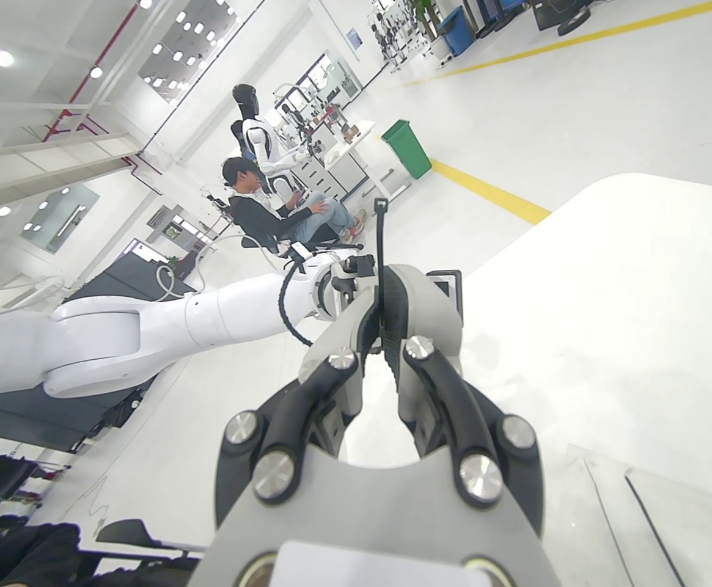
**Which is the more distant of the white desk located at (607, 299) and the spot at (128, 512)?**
the spot at (128, 512)

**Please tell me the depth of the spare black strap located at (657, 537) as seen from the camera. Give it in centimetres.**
around 18.3 cm

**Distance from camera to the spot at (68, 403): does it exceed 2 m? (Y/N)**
Y

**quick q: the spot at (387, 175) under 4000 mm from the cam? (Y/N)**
Y

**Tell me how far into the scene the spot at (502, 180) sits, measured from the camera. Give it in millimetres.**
around 1629 mm

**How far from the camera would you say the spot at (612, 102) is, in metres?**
around 1.375 m

